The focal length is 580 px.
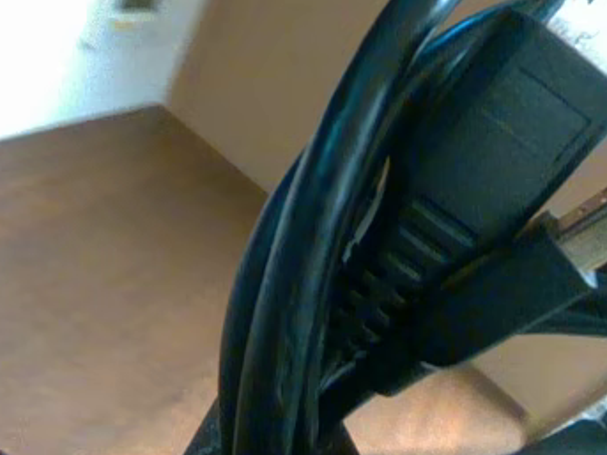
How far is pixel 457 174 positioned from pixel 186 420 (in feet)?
1.839

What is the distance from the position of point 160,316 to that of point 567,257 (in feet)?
2.057

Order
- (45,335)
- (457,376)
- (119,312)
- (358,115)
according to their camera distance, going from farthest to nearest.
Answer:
(457,376), (119,312), (45,335), (358,115)

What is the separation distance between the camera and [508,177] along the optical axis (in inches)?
3.25

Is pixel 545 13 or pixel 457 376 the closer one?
pixel 545 13

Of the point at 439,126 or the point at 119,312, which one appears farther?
the point at 119,312

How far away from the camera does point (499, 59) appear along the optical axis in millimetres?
77

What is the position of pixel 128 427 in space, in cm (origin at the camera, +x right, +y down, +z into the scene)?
(-16.9, 19.3, 54.8)

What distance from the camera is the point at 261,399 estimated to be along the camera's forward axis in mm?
76

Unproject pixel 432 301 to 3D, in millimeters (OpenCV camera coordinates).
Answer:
(20, 12, 91)

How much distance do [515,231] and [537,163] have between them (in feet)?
0.036

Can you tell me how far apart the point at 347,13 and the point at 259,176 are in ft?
1.005

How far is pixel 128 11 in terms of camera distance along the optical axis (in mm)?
789

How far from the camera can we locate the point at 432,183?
0.277 ft

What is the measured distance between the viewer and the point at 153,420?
22.28 inches

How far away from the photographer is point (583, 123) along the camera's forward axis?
0.259ft

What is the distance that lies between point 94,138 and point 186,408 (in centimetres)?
45.6

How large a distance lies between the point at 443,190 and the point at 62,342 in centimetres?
57.4

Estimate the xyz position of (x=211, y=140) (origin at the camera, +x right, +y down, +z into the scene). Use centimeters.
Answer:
(-16.4, -15.4, 101.7)

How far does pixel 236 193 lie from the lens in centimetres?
93.8

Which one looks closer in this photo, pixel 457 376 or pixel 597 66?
pixel 597 66

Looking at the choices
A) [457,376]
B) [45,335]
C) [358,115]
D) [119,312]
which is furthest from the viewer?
[457,376]

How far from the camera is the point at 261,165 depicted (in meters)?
0.987
